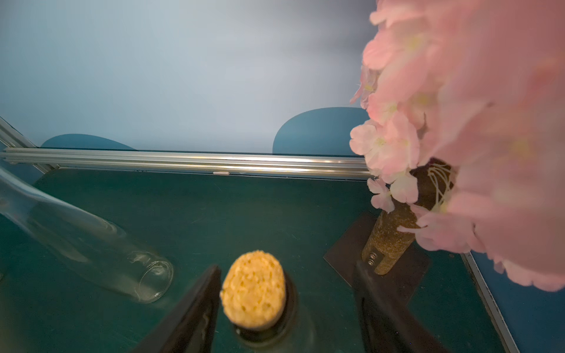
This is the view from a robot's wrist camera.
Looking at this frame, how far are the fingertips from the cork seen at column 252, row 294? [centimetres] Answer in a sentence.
The straight-line distance between the gripper tips and the cork seen at column 252, row 294 is 3.7 centimetres.
